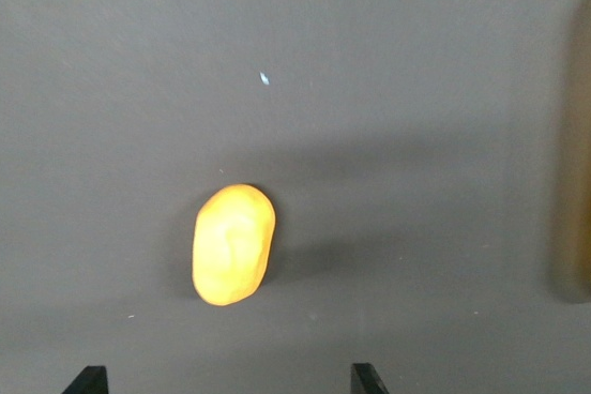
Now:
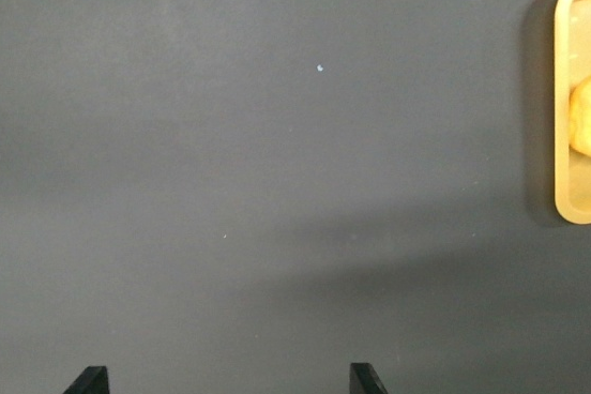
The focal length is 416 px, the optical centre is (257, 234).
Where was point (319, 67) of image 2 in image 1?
[263, 77]
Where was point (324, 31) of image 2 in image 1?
[272, 20]
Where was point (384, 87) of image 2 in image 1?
[363, 111]
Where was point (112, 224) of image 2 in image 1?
out of view
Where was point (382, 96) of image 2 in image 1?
[359, 125]
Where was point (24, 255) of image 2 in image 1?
out of view
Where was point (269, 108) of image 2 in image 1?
[186, 138]
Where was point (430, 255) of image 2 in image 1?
[416, 339]
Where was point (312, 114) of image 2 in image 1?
[252, 148]
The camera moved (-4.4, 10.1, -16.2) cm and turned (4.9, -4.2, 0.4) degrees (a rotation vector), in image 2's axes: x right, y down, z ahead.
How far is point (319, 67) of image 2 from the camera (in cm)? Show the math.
In image 1: (263, 77)
Lens distortion: small
Corrected for the turn = (263, 77) rotated by (-4.9, 4.2, -0.4) degrees = (292, 116)
Shift in y = 116 - 67 = 49 px
Pixels from centre = 116 - 234 = -118 px
Depth = (focal length * move down - pixels from centre * move ahead) / shift = (416 * 10.1 - (-118) * (-16.2)) / 49 = (4201.6 - 1911.6) / 49 = 2290 / 49 = 46.7 cm
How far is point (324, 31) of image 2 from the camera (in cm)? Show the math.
In image 1: (272, 20)
Lens distortion: small
Corrected for the turn = (272, 20) rotated by (-4.9, 4.2, -0.4) degrees = (300, 62)
Shift in y = 62 - 31 = 31 px
Pixels from centre = 62 - 234 = -172 px
Depth = (focal length * move down - pixels from centre * move ahead) / shift = (416 * 10.1 - (-172) * (-16.2)) / 31 = (4201.6 - 2786.4) / 31 = 1415.2 / 31 = 45.7 cm
